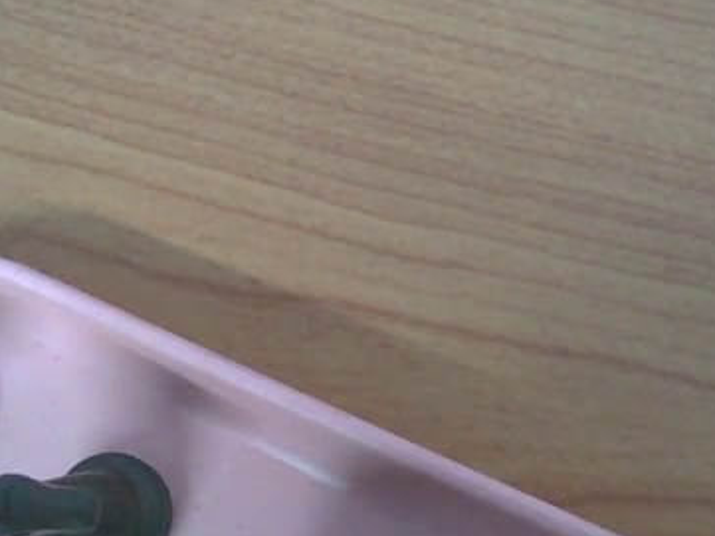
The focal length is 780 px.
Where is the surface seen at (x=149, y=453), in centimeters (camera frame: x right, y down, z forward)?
(-3.1, 2.8, 11.3)

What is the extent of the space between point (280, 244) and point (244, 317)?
1.3cm

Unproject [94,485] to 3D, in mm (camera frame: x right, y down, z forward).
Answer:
(-34, 28, 96)

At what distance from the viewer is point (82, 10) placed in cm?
14.8

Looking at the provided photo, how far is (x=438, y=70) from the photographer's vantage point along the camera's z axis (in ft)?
0.427

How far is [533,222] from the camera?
0.118 metres

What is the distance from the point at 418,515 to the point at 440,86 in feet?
0.224

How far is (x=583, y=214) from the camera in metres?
0.117

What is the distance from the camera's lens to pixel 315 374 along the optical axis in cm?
11.6

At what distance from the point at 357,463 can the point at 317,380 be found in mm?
18

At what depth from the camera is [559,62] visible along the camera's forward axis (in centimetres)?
12.6

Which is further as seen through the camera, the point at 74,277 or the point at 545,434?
the point at 74,277

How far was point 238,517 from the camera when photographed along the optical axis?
0.107 meters

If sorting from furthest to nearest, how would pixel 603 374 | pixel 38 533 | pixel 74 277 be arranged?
1. pixel 74 277
2. pixel 603 374
3. pixel 38 533

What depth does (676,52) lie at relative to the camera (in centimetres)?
12.3

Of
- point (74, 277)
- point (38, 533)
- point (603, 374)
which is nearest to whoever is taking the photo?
point (38, 533)

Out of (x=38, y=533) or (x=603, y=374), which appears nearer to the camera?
(x=38, y=533)

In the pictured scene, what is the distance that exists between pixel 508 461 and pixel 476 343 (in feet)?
0.058

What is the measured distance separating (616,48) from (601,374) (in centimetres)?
5.3

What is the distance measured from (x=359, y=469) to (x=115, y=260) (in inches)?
2.20

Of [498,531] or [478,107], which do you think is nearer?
[498,531]

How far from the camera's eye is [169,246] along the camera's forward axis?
0.128 meters

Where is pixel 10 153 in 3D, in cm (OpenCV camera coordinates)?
(-6.2, -2.1, 14.0)
